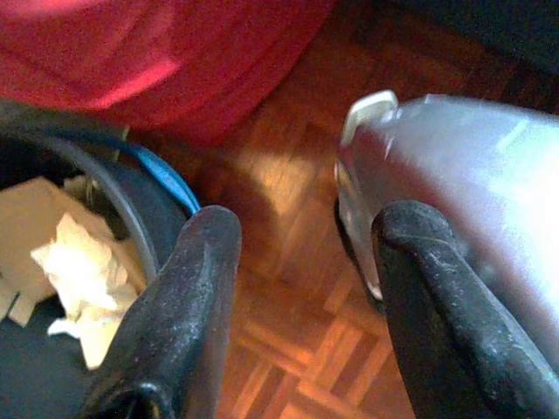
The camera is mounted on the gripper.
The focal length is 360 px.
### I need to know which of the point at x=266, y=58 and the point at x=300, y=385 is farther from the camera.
The point at x=300, y=385

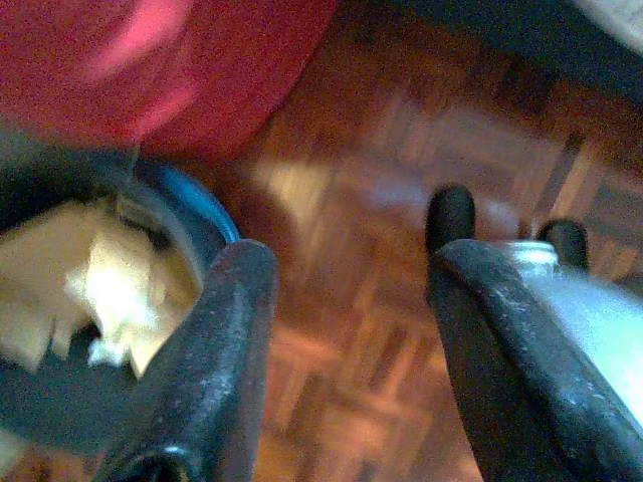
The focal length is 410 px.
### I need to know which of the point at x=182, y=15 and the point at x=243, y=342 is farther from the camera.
The point at x=182, y=15

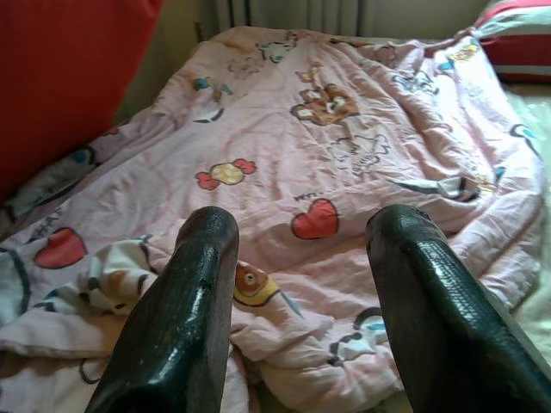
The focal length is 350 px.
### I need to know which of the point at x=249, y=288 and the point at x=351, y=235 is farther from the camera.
The point at x=351, y=235

